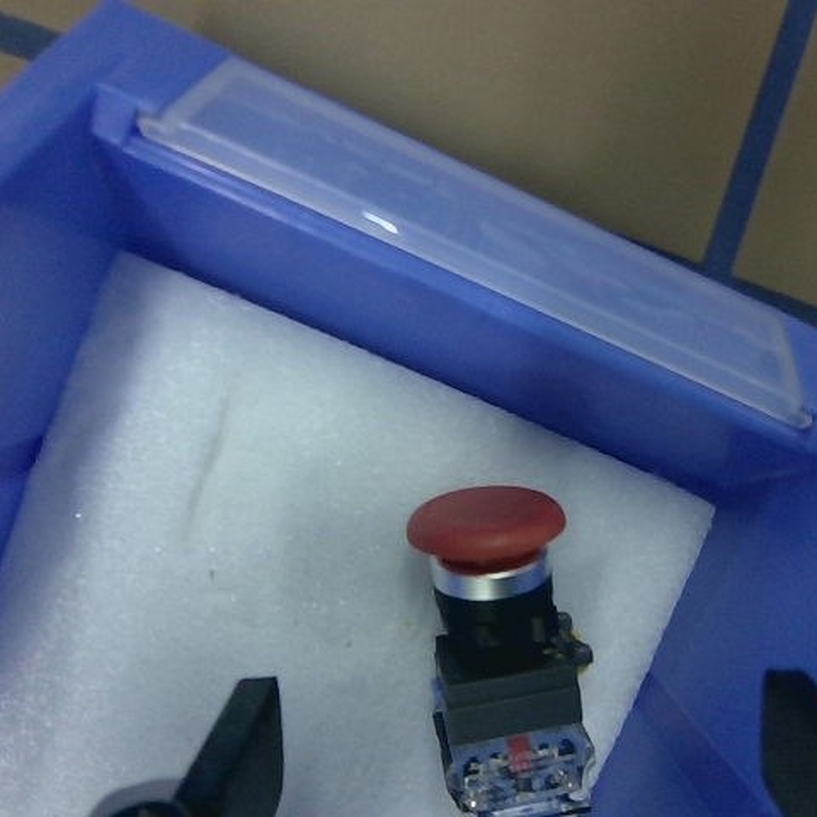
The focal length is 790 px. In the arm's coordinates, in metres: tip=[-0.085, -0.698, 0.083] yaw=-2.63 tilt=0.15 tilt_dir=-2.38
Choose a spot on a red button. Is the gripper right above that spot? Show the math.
Red button: at (489, 528)
Where the gripper would land: (492, 649)
Gap right in the image ~ -0.001 m
Gap up in the image ~ 0.031 m
Image right, in the arm's axes = (cos(yaw), sin(yaw)) = (cos(-2.63), sin(-2.63)) = (-0.872, -0.490)
Image up, in the arm's axes = (-sin(yaw), cos(yaw)) = (0.490, -0.872)
Move = gap right * image right + gap up * image up = -0.001 * (-0.872, -0.490) + 0.031 * (0.490, -0.872) = (0.016, -0.027) m
Goal = tip + move = (-0.085, -0.698) + (0.016, -0.027) = (-0.069, -0.725) m
Length of the move = sqrt(0.016**2 + (-0.027)**2) = 0.031 m
Lined up (within 0.02 m)? 0.031 >= 0.02, so no
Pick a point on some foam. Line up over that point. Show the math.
Foam: at (235, 467)
Where the gripper would land: (492, 649)
Gap right in the image ~ -0.060 m
Gap up in the image ~ 0.043 m
Image right, in the arm's axes = (cos(yaw), sin(yaw)) = (cos(-2.63), sin(-2.63)) = (-0.872, -0.490)
Image up, in the arm's axes = (-sin(yaw), cos(yaw)) = (0.490, -0.872)
Move = gap right * image right + gap up * image up = -0.060 * (-0.872, -0.490) + 0.043 * (0.490, -0.872) = (0.073, -0.008) m
Goal = tip + move = (-0.085, -0.698) + (0.073, -0.008) = (-0.012, -0.706) m
Length of the move = sqrt(0.073**2 + (-0.008)**2) = 0.073 m
Already lined up (within 0.02 m)? 0.073 >= 0.02, so no
